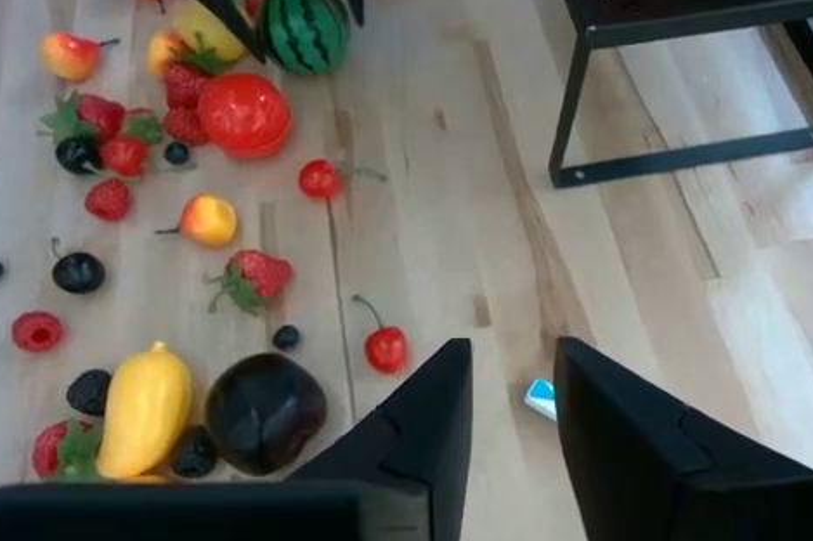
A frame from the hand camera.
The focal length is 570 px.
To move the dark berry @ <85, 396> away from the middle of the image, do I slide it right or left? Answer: Left.
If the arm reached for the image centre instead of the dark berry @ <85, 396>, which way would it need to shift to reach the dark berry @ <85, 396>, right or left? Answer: Left.
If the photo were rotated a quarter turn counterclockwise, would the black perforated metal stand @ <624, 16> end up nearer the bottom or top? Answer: Top.
